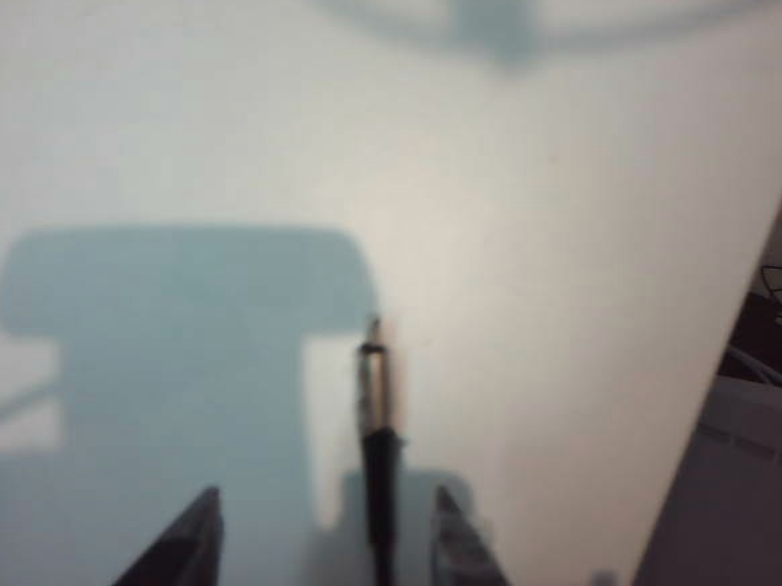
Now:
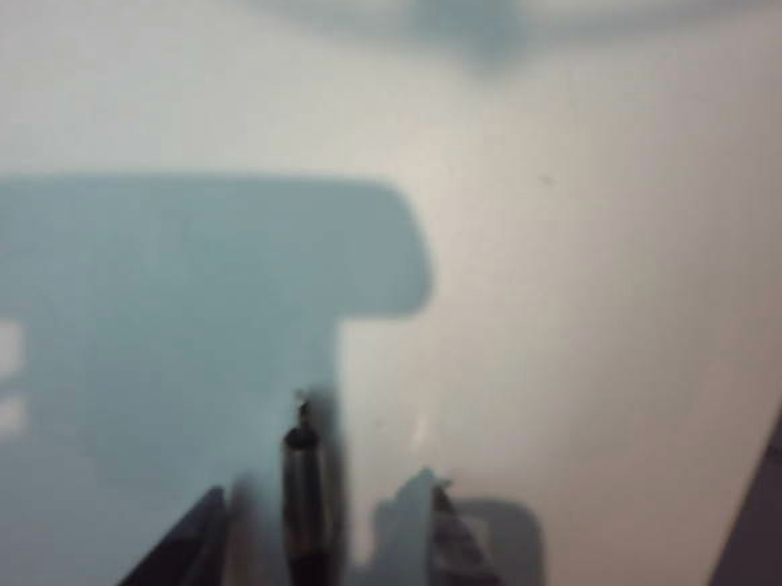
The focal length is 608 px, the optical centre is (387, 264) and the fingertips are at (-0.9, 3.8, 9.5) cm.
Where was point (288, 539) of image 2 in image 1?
[362, 421]
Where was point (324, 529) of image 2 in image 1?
[392, 413]
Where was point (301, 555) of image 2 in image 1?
[372, 432]
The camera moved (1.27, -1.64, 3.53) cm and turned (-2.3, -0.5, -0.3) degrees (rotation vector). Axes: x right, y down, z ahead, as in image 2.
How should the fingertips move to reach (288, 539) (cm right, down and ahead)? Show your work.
Same point in image 1: (362, 421)
Lens distortion: small
Corrected for the turn = (362, 421) rotated by (2.3, 0.5, 0.3) degrees = (367, 395)
Shift in y = 395 - 539 = -144 px
Pixels from centre = 395 - 264 = 131 px
Depth = (focal length * move down - pixels from centre * move ahead) / shift = (608 * (-1.64) - 131 * 3.53) / (-144) = (-997.12 - 462.43) / (-144) = -1459.55 / (-144) = 10.1 cm
Right of the camera = (x - centre x) * depth / focal length = (288 - 387) * 10.1 / 608 = -1.6 cm
Down from the camera = (y - centre y) * depth / focal length = (539 - 264) * 10.1 / 608 = 4.6 cm
From the fingertips = (right, down, depth) - fingertips = (-1.6, 4.6, 10.1) - (-0.9, 3.8, 9.5) = (-0.7, 0.8, 0.6) cm
If I closed now, would that point be between the fingertips? yes
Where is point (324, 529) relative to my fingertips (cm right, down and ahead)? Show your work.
Same point in image 1: (392, 413)
Lens distortion: small
Corrected for the turn = (392, 413) rotated by (2.3, 0.5, 0.3) degrees = (397, 387)
Shift in y = 387 - 529 = -142 px
Pixels from centre = 387 - 264 = 123 px
Depth = (focal length * move down - pixels from centre * move ahead) / shift = (608 * (-1.64) - 123 * 3.53) / (-142) = (-997.12 - 434.19) / (-142) = -1431.31 / (-142) = 10.1 cm
Right of the camera = (x - centre x) * depth / focal length = (324 - 387) * 10.1 / 608 = -1.0 cm
Down from the camera = (y - centre y) * depth / focal length = (529 - 264) * 10.1 / 608 = 4.4 cm
From the fingertips = (right, down, depth) - fingertips = (-1.0, 4.4, 10.1) - (-0.9, 3.8, 9.5) = (-0.1, 0.6, 0.6) cm
If I closed now, would that point be between the fingertips? yes
